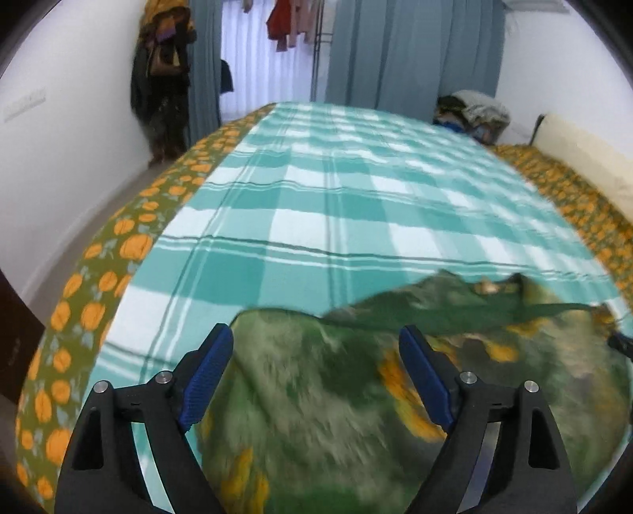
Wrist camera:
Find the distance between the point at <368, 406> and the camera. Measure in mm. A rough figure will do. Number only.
156
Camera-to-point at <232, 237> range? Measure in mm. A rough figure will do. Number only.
326
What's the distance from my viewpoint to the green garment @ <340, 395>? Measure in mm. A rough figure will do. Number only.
162
